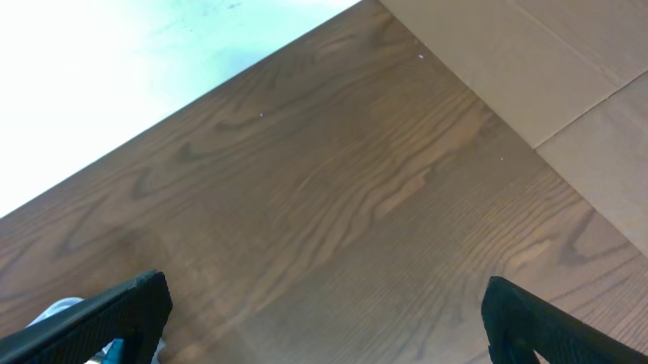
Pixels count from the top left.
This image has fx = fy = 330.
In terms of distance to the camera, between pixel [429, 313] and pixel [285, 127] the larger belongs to pixel [285, 127].
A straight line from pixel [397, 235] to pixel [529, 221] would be 20 centimeters long.
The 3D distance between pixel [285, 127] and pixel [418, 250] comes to 29 centimeters.
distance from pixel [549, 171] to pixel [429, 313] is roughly 30 centimeters
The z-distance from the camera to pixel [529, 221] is 49 centimeters.
